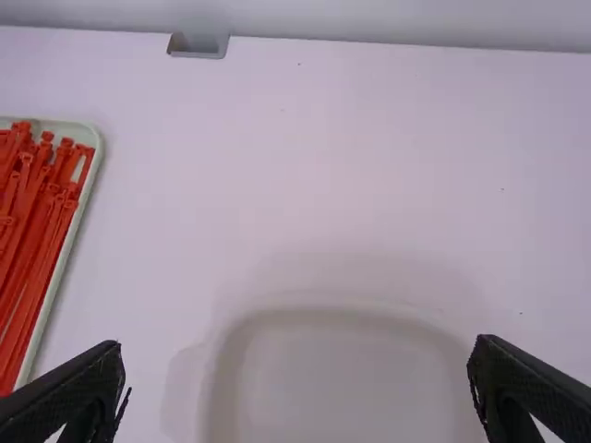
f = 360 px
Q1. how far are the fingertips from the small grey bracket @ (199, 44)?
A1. 15.7 in in a straight line.

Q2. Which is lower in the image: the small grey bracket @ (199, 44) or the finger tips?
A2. The finger tips are lower in the image.

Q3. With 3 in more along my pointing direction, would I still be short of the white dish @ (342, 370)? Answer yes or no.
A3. Yes.

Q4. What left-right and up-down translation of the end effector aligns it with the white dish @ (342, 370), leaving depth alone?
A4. 1.3 in to the right and 5.7 in down.

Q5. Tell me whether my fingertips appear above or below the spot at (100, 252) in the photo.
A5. The fingertips appear below the spot at (100, 252) in the photo.

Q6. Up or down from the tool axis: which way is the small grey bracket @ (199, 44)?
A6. The gripper should go up.

